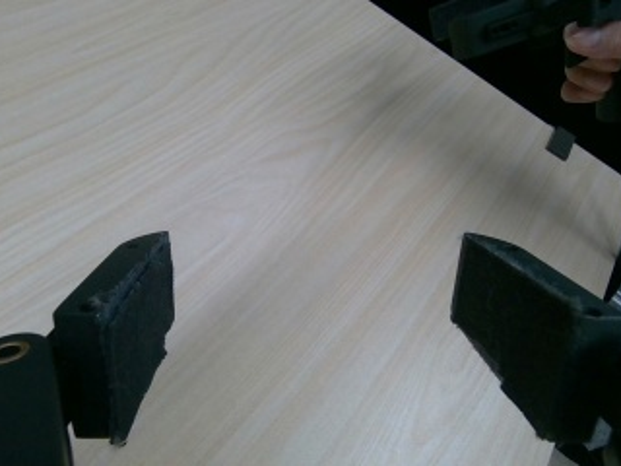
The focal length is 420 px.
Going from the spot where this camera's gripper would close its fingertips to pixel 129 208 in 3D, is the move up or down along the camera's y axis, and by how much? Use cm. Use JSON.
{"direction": "up", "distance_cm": 2.3}

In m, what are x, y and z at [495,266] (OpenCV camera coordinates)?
(0.037, 0.007, 0.089)

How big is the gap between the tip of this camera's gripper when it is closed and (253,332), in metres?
0.138

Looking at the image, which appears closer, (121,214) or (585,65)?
(121,214)

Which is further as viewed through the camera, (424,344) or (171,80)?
(171,80)

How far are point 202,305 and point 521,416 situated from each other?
0.202 m

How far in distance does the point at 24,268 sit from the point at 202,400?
0.395 ft

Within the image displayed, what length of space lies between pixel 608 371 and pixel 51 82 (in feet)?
1.124

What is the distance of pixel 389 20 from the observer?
46.1cm

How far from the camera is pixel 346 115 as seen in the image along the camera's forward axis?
1.181 feet

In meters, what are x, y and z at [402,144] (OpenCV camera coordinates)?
(0.077, -0.074, 0.362)

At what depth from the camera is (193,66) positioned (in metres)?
0.336

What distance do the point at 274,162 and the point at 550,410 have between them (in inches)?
10.18

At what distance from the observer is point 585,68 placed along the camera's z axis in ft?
0.989

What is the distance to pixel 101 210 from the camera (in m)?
0.248

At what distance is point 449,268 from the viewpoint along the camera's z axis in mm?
306

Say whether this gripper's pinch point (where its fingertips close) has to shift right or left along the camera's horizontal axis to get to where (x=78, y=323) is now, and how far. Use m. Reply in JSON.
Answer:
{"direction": "left", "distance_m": 0.037}

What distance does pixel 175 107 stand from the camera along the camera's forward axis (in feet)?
1.013

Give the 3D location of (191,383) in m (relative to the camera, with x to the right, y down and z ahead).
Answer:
(-0.062, 0.078, 0.214)

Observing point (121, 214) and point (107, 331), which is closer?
point (107, 331)

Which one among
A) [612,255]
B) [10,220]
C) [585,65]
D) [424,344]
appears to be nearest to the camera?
[10,220]

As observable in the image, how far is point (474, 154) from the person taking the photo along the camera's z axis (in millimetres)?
382

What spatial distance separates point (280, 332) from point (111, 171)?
0.491ft

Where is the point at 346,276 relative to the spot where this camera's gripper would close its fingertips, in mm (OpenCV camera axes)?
(22, 21, 163)

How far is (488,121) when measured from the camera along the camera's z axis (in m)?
0.416

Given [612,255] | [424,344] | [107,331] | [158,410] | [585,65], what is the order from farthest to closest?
1. [612,255]
2. [585,65]
3. [424,344]
4. [158,410]
5. [107,331]

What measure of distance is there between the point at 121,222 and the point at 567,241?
342 mm
